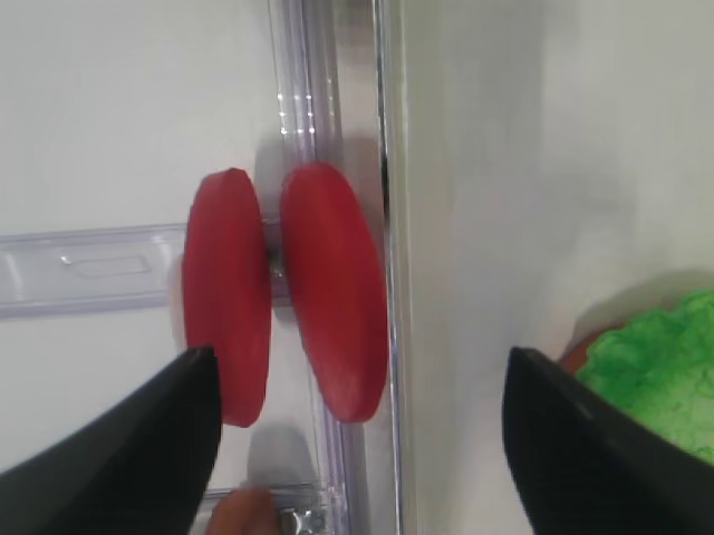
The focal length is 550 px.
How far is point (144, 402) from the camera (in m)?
0.09
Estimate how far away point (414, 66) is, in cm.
20.1
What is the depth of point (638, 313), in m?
0.23
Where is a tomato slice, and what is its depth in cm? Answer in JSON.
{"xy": [333, 268], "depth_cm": 14.7}
